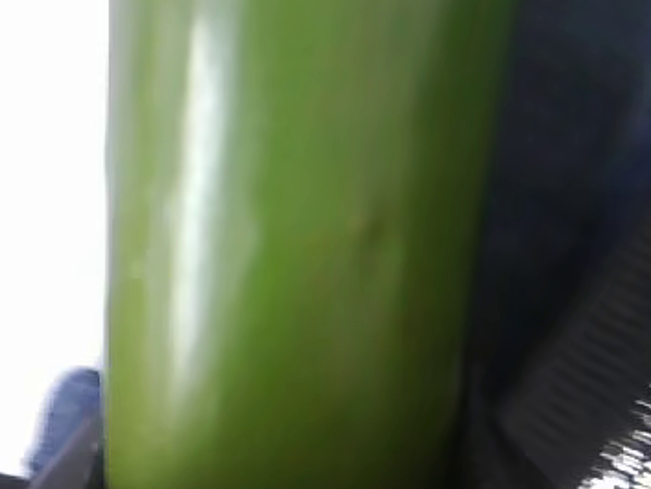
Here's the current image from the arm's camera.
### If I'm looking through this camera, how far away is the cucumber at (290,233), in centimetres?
8.7 centimeters

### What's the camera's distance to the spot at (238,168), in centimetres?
8.5 centimeters

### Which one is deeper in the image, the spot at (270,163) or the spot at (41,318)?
the spot at (41,318)

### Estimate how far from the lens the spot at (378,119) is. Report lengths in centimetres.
8.6 centimeters

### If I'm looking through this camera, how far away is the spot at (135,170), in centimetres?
9.0 centimeters

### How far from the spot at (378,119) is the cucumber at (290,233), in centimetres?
1.4 centimeters

